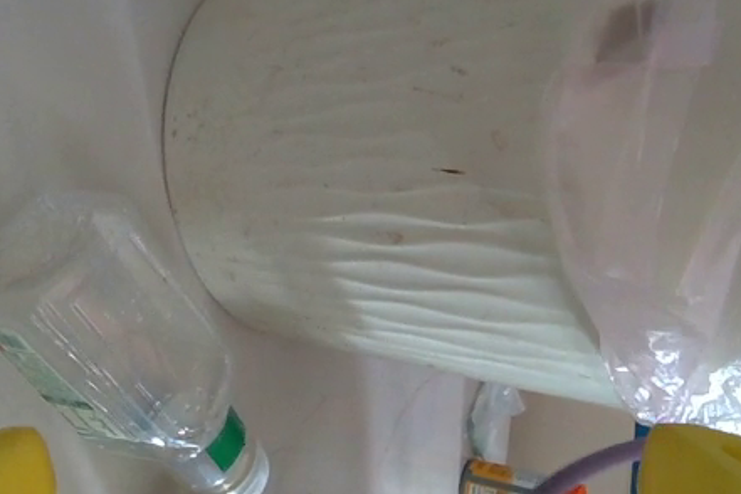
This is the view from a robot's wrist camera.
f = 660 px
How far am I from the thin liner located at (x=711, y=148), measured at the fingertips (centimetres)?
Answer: 12.6
